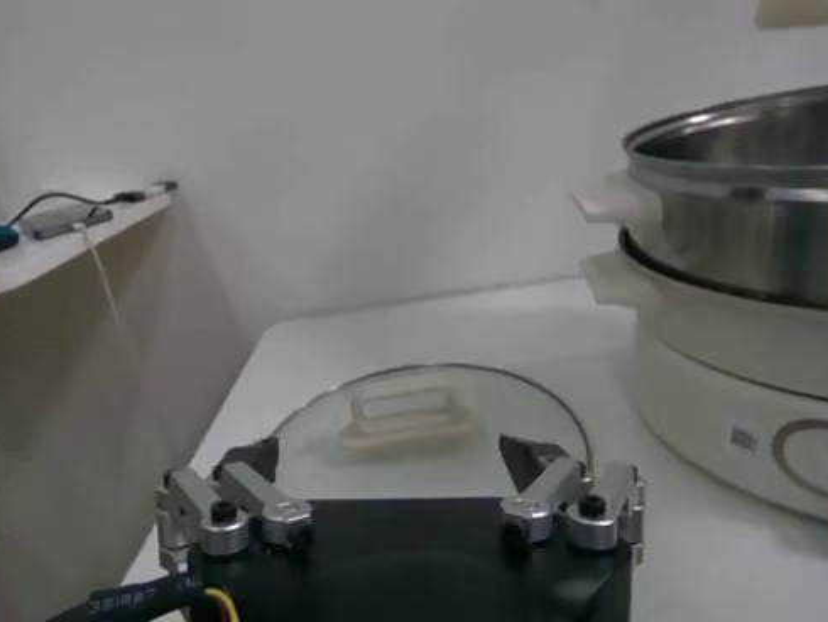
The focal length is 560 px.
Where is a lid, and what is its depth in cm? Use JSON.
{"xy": [392, 436], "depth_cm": 45.1}
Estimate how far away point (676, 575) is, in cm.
32.1
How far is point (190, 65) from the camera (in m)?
0.695
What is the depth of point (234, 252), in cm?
78.2
